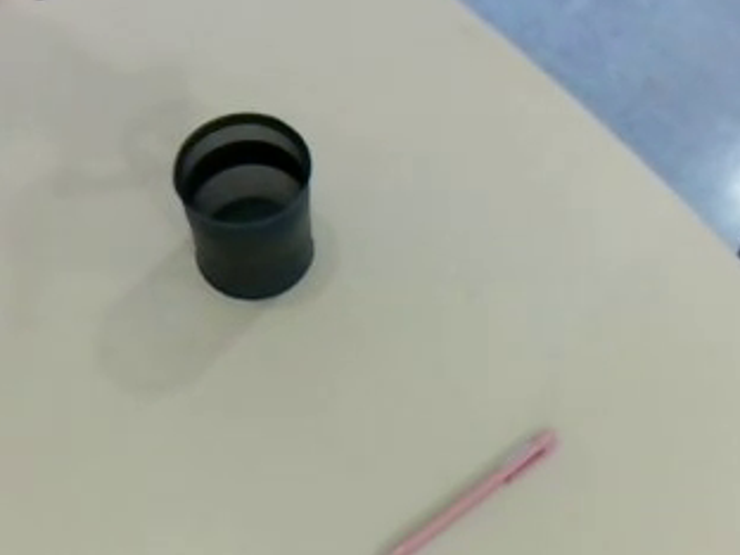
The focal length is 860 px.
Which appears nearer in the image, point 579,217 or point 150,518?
point 150,518

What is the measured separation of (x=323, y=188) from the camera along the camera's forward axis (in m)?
0.621

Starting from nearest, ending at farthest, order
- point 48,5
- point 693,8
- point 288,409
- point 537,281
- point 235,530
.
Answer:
point 235,530
point 288,409
point 537,281
point 48,5
point 693,8

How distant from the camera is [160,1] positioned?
0.704 m

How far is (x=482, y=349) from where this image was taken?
569mm

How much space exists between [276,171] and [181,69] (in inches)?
6.85

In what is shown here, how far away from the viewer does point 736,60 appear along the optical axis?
1.994 metres

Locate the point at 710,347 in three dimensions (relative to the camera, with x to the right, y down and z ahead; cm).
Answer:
(24.1, 4.3, 57.8)

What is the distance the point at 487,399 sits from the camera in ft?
1.815

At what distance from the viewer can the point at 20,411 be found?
0.534 m

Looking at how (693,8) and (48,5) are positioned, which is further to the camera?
(693,8)

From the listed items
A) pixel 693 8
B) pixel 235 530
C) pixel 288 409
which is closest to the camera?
pixel 235 530

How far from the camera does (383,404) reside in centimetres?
54.8

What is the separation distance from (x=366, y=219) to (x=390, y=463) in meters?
0.177

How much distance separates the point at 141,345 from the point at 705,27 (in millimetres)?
1923

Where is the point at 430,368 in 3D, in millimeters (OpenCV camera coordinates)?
(40, 59, 561)

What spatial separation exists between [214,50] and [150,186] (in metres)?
0.137

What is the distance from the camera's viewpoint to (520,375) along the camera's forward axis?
561 millimetres

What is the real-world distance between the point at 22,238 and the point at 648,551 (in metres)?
0.482

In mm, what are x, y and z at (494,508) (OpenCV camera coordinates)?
(79, 142, 520)

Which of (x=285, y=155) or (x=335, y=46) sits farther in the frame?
(x=335, y=46)

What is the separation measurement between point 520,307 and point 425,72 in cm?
21.2

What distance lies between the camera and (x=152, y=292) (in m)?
0.578
